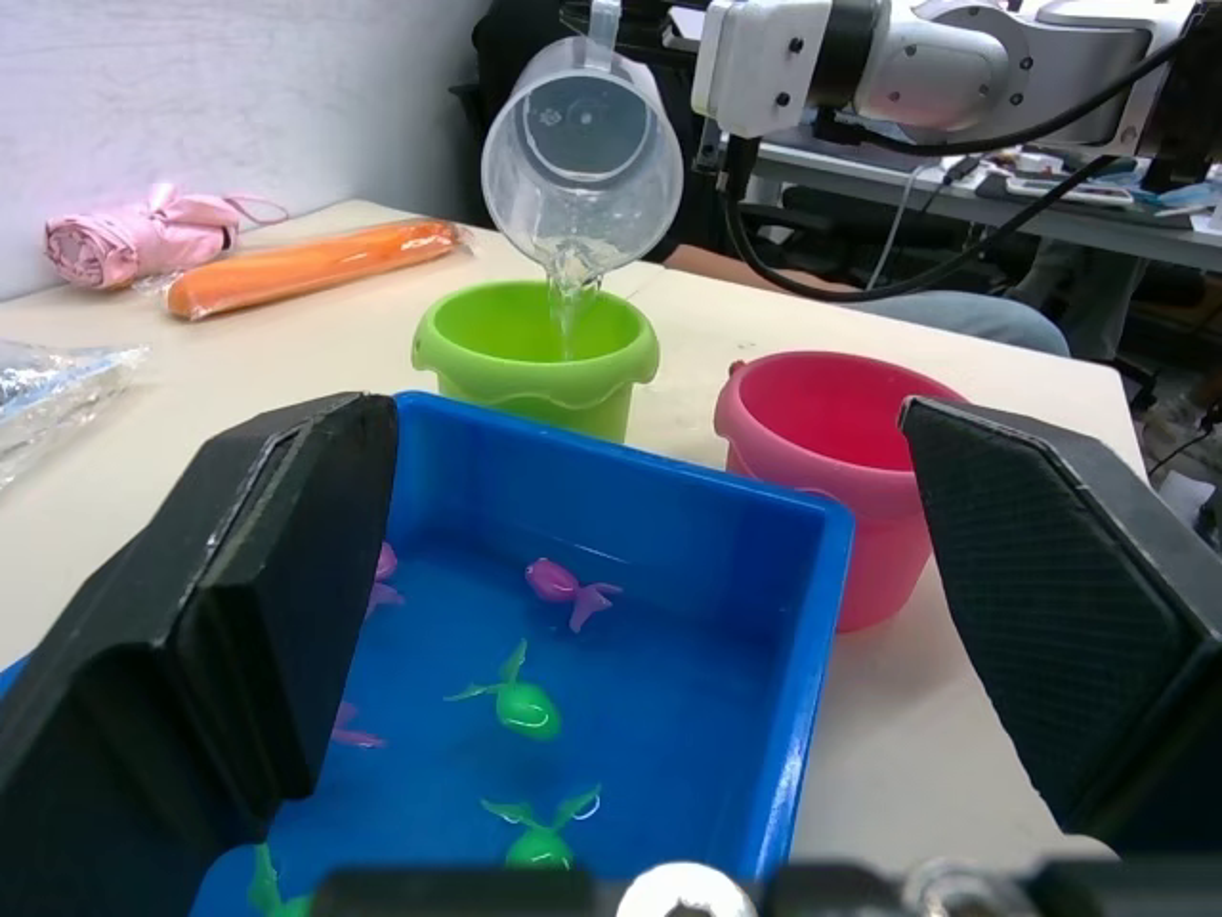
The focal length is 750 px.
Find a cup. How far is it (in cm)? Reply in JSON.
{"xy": [537, 386], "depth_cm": 31.9}
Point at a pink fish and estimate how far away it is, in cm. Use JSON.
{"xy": [554, 583], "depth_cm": 31.8}
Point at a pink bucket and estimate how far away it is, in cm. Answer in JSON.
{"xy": [804, 419], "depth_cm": 35.9}
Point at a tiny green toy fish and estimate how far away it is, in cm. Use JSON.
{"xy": [527, 711], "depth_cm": 26.3}
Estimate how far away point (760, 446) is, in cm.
29.3
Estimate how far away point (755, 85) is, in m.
0.300
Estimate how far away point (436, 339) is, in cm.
33.7
